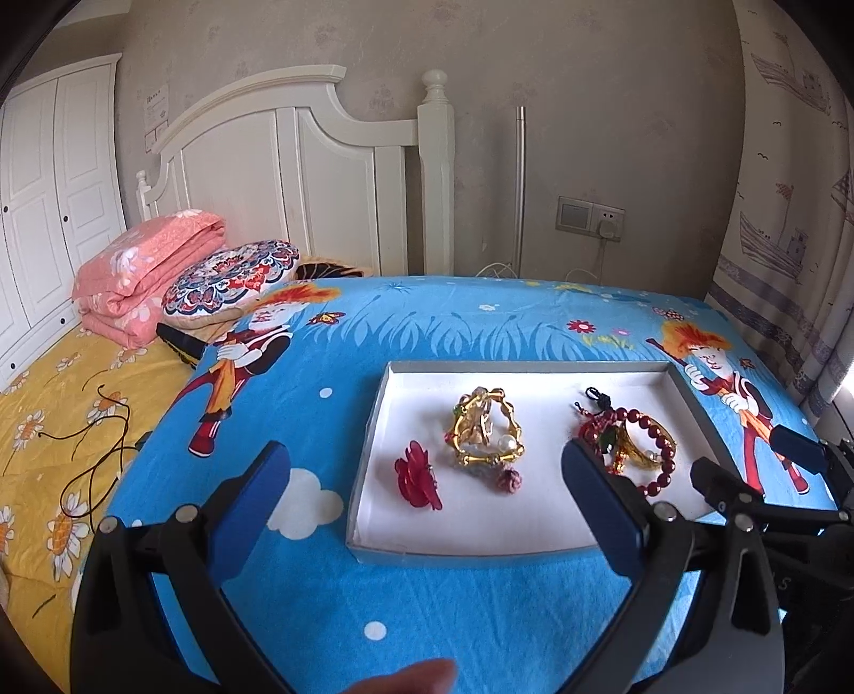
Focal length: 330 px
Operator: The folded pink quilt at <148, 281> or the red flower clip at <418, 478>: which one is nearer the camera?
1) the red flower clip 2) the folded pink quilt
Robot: 1
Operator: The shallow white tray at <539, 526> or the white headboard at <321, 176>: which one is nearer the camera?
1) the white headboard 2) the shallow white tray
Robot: 2
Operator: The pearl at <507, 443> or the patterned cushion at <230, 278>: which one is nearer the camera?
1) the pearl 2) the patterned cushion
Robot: 1
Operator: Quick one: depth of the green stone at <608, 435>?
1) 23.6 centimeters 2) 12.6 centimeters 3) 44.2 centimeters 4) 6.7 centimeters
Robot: 1
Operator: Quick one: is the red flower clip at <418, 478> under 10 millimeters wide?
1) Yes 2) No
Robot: 2
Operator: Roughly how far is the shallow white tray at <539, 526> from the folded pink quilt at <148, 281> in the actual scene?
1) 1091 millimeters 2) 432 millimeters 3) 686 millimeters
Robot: 1
